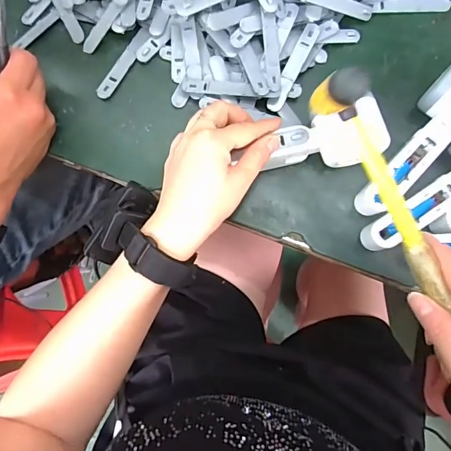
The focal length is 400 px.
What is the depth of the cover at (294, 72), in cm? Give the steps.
Edge pixels: (315, 24), (271, 110)
Physical size ≈ 9.5 cm
Size in pixels = √((315 - 271)² + (110 - 24)²) = 97 px
Distance = focal length · physical size / size in pixels = 400 · 9.5 / 97 = 39.2 cm
